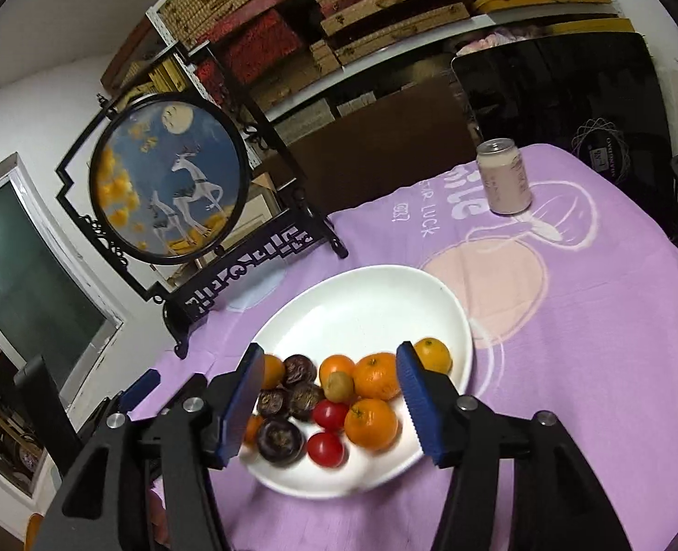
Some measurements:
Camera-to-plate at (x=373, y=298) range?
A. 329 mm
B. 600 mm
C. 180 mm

A.

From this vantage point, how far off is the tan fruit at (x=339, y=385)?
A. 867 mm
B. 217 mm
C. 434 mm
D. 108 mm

B.

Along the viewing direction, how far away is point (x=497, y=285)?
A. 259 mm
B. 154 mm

A.

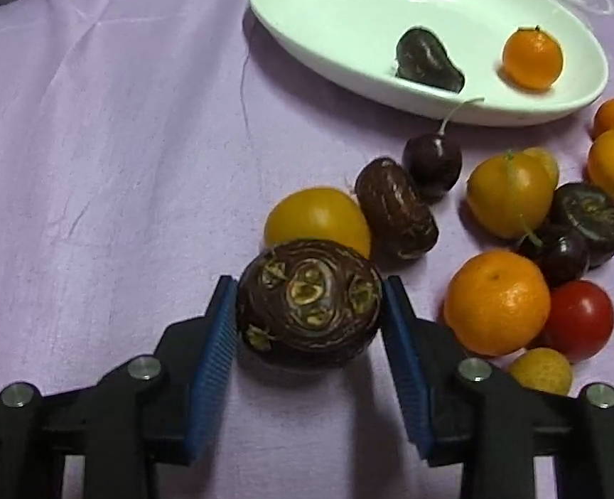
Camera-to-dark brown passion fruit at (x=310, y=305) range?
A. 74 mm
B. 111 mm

B.

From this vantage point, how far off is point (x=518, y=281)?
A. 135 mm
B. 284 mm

A.

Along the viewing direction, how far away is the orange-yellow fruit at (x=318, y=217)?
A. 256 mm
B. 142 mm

B.

